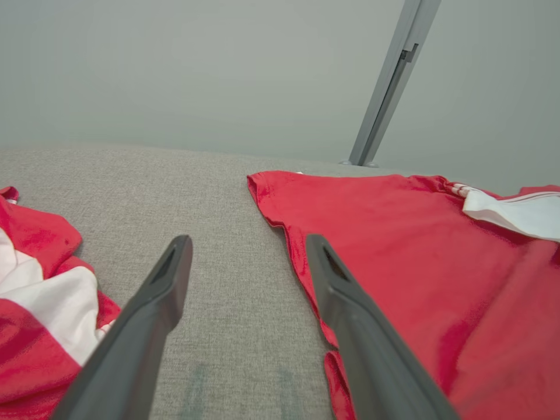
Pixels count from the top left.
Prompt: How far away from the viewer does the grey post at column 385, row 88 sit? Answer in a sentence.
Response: Measured from the camera, the grey post at column 385, row 88 is 0.631 metres away.

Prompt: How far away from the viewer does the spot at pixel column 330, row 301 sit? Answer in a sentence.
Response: Measured from the camera, the spot at pixel column 330, row 301 is 0.080 metres away.

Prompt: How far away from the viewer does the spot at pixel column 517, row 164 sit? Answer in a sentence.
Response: Measured from the camera, the spot at pixel column 517, row 164 is 0.785 metres away.

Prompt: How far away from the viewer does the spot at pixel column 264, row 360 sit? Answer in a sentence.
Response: Measured from the camera, the spot at pixel column 264, row 360 is 0.168 metres away.

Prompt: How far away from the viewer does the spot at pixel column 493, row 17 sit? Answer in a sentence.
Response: Measured from the camera, the spot at pixel column 493, row 17 is 0.564 metres away.

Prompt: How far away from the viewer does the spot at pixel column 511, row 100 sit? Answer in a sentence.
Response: Measured from the camera, the spot at pixel column 511, row 100 is 0.673 metres away.

